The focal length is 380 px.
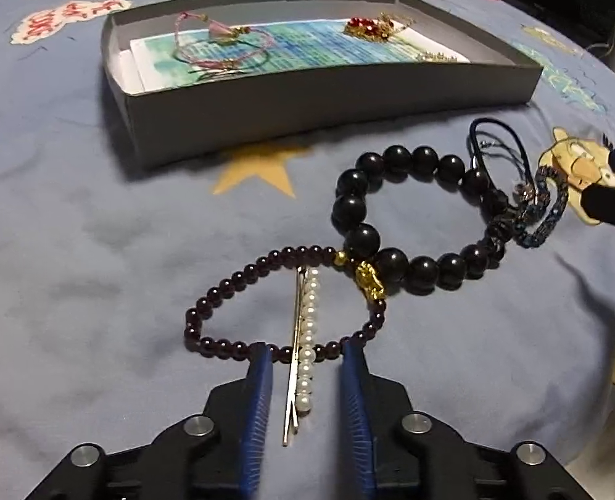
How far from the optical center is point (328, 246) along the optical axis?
154mm

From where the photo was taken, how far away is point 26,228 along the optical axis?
0.12 metres

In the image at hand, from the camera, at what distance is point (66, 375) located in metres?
0.10

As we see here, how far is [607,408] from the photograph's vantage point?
4.93 inches

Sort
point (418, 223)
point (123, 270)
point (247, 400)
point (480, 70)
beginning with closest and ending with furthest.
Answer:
point (247, 400) → point (123, 270) → point (418, 223) → point (480, 70)

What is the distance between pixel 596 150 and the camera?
9.81 inches

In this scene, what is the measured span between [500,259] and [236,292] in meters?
0.12

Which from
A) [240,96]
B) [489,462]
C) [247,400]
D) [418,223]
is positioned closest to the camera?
[489,462]

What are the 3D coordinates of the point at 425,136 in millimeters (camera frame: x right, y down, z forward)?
(66, -64, 200)

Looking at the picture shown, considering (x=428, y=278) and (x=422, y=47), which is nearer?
(x=428, y=278)

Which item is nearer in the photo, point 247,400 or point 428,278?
point 247,400

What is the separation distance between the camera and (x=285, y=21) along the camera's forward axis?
30.6 centimetres

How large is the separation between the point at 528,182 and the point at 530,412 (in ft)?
0.45

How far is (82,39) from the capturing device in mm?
263

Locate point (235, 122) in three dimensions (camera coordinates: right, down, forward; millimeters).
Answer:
(-32, -56, 158)

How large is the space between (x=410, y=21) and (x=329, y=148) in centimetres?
26.1

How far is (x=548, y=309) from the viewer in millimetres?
155

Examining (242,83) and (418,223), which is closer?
(242,83)

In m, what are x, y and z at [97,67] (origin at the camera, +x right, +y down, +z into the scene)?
(-0.153, -0.134, 0.224)

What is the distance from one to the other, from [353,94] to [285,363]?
0.425ft

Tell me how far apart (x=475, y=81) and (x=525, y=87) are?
6.8 centimetres

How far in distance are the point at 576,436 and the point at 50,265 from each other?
0.733 ft

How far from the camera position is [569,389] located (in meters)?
0.13
